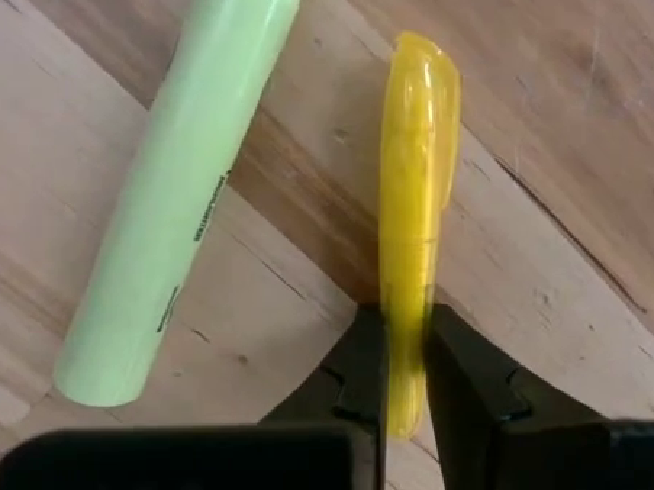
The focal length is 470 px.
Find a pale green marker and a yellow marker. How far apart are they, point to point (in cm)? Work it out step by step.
Pale green marker: pixel (241, 18), depth ~ 7.7 cm
Yellow marker: pixel (421, 100), depth ~ 8.7 cm
Offset across the image ~ 3.2 cm
Depth offset = 8.7 - 7.7 = 1.0 cm
Distance = sqrt(offset across the image**2 + depth offset**2) = sqrt(3.2**2 + 1.0**2) = 3.4 cm
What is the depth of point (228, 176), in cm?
9.7
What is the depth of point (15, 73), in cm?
9.0
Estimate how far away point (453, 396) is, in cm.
7.6
